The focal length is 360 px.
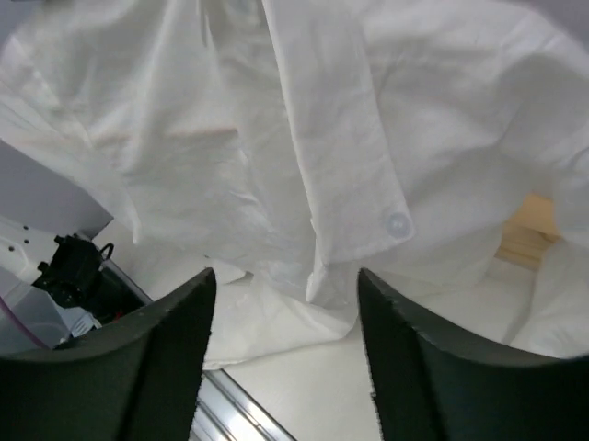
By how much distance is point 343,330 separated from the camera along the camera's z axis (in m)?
0.439

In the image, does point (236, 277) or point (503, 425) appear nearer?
point (503, 425)

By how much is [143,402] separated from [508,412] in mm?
72

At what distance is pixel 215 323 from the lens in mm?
517

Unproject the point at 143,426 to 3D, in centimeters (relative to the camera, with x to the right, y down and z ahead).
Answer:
(-3.4, 4.6, 8.0)

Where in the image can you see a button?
(397, 221)

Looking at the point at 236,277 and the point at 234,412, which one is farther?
the point at 236,277

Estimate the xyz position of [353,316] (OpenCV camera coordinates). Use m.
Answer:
(0.072, 0.113, 0.439)

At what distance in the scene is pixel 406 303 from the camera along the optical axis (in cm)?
10.8

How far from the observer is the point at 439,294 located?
42.4 centimetres

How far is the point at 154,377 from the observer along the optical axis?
0.279ft

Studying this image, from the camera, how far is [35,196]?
2.439 ft

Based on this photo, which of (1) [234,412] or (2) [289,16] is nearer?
(2) [289,16]

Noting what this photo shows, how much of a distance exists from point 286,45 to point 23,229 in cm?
49.4

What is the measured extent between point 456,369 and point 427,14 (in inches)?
6.90

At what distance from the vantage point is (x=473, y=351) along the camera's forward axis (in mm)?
72

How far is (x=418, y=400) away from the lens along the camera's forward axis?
0.082 m

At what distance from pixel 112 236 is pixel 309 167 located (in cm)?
69.2
